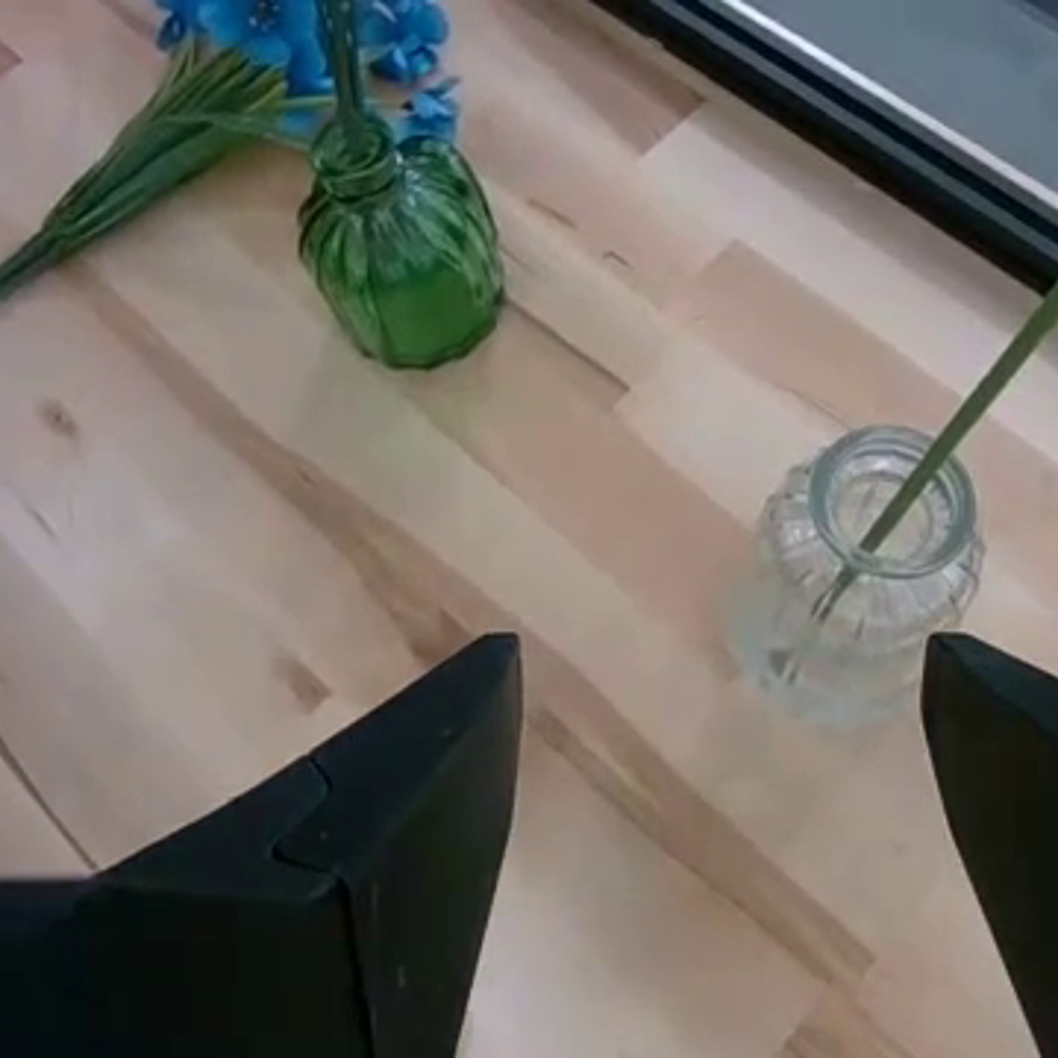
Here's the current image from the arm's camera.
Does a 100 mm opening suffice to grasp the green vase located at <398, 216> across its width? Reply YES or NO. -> YES
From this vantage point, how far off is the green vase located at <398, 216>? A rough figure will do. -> roughly 303 mm
